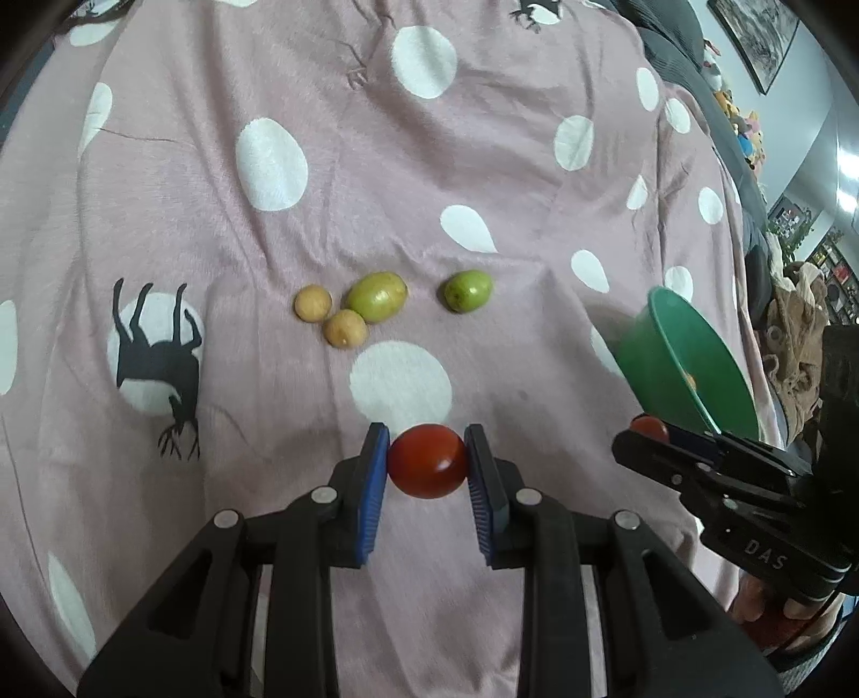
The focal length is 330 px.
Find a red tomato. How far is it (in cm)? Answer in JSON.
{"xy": [428, 460], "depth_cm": 10.6}
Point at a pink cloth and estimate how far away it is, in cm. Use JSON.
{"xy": [483, 135], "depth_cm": 26.0}
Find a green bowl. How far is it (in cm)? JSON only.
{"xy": [693, 344], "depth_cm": 31.3}
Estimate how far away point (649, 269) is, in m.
0.431
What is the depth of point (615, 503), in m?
0.188
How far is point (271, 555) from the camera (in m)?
0.062
